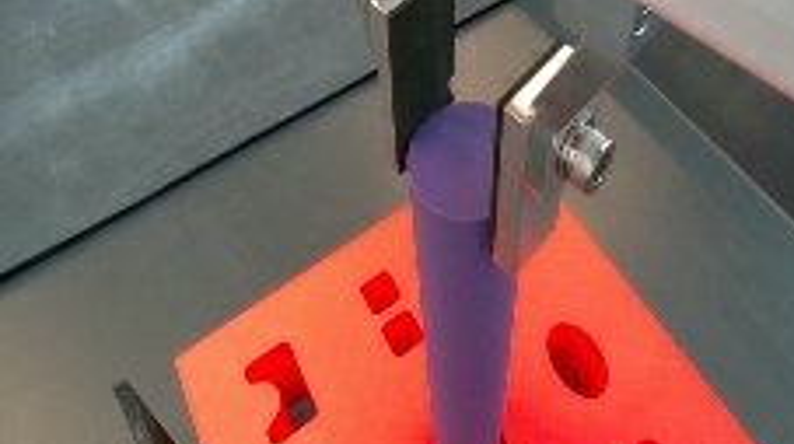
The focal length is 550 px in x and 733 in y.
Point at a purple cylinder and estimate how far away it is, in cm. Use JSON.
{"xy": [466, 298], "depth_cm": 15.9}
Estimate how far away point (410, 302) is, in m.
0.305
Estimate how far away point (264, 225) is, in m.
0.397
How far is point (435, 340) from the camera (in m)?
0.182
